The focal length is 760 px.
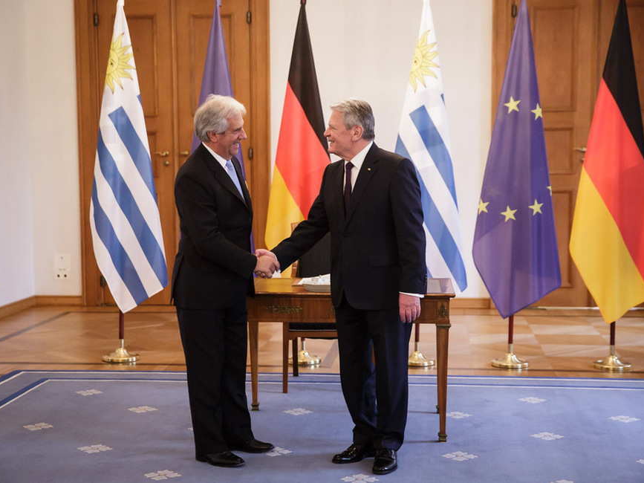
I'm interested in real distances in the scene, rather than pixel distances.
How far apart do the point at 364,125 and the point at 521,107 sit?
2124 millimetres

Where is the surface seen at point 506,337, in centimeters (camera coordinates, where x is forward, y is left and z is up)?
(577, -140, -73)

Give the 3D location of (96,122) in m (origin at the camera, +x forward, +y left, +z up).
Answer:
(7.20, 2.12, 1.12)

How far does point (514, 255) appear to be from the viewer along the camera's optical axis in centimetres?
489

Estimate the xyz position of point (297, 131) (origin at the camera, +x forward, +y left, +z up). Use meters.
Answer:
(5.68, 0.18, 0.82)

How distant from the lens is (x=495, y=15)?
268 inches

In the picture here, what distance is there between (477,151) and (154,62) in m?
3.11

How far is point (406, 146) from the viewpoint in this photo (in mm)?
5091

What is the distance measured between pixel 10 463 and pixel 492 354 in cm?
320

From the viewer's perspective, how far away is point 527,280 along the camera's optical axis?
16.0ft

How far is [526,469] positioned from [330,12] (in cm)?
495

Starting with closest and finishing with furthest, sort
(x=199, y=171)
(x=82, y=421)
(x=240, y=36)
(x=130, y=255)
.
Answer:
1. (x=199, y=171)
2. (x=82, y=421)
3. (x=130, y=255)
4. (x=240, y=36)

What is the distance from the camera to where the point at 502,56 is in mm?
6820

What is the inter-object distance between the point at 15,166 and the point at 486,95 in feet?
14.2

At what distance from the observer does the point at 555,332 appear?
598 centimetres

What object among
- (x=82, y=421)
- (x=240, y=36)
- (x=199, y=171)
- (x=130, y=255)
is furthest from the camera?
(x=240, y=36)

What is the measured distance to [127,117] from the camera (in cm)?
520

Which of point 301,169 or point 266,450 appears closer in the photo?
point 266,450

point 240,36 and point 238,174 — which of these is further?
point 240,36

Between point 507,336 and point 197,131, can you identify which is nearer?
point 197,131

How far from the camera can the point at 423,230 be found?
3.16 m

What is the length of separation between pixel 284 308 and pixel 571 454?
4.82 ft

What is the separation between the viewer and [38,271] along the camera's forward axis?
7.33m
